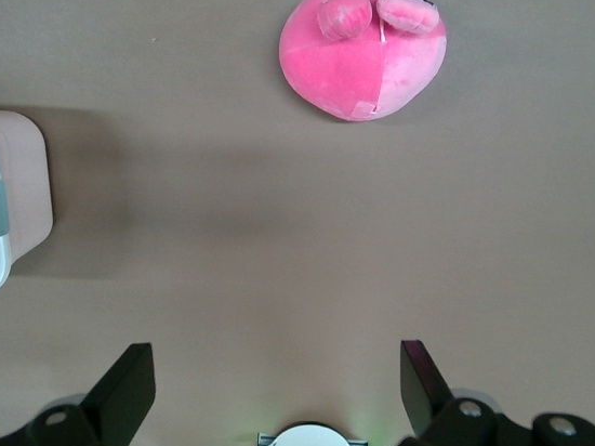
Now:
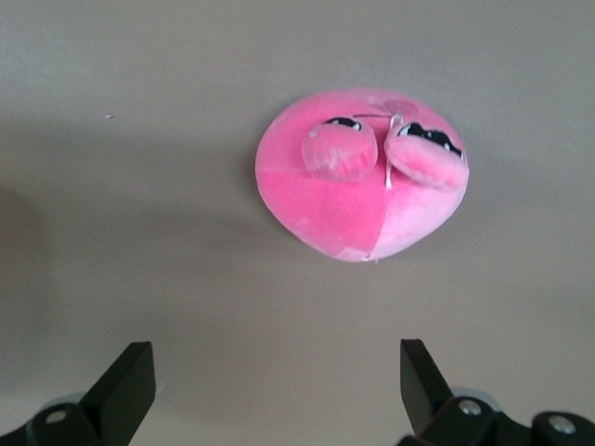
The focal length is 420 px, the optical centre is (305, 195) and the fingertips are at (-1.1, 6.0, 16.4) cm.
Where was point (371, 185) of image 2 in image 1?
[370, 43]
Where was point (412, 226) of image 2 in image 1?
[405, 74]
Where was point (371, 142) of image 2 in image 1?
[366, 1]
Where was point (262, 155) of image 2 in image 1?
[284, 41]
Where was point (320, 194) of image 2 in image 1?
[334, 57]
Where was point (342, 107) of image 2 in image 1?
out of view
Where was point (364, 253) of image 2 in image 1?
[372, 105]
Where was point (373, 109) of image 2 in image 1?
out of view
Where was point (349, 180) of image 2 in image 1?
[354, 34]
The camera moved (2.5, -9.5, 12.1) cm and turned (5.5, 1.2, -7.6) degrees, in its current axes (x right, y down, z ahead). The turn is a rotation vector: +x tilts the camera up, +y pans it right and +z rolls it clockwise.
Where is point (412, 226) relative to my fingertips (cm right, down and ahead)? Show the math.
Match in image 1: (405, 74)
Lens distortion: small
Without the rotation = (405, 74) rotated by (-5.5, -1.2, 7.6) degrees = (406, 130)
Shift in y = 130 - 226 = -96 px
Pixels from centre = 130 - 195 = -65 px
Depth = (focal length * move down - pixels from centre * move ahead) / shift = (420 * (-9.5) - (-65) * 12.1) / (-96) = (-3990 - (-786.5)) / (-96) = -3203.5 / (-96) = 33.4 cm
Right of the camera = (x - centre x) * depth / focal length = (412 - 305) * 33.4 / 420 = 8.5 cm
Down from the camera = (y - centre y) * depth / focal length = (226 - 195) * 33.4 / 420 = 2.5 cm
From the fingertips = (right, down, depth) - fingertips = (8.5, 2.5, 33.4) - (-1.1, 6.0, 16.4) = (9.6, -3.5, 17.0) cm
Would the fingertips close on that exact spot? no
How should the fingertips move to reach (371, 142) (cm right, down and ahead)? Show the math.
Match in image 1: (366, 1)
Lens distortion: small
Without the rotation = (366, 1) rotated by (-5.5, -1.2, 7.6) degrees = (376, 57)
Shift in y = 57 - 142 = -85 px
Pixels from centre = 57 - 195 = -138 px
Depth = (focal length * move down - pixels from centre * move ahead) / shift = (420 * (-9.5) - (-138) * 12.1) / (-85) = (-3990 - (-1669.8)) / (-85) = -2320.2 / (-85) = 27.3 cm
Right of the camera = (x - centre x) * depth / focal length = (371 - 305) * 27.3 / 420 = 4.3 cm
Down from the camera = (y - centre y) * depth / focal length = (142 - 195) * 27.3 / 420 = -3.4 cm
From the fingertips = (right, down, depth) - fingertips = (4.3, -3.4, 27.3) - (-1.1, 6.0, 16.4) = (5.4, -9.4, 10.9) cm
Would the fingertips close on that exact spot? no
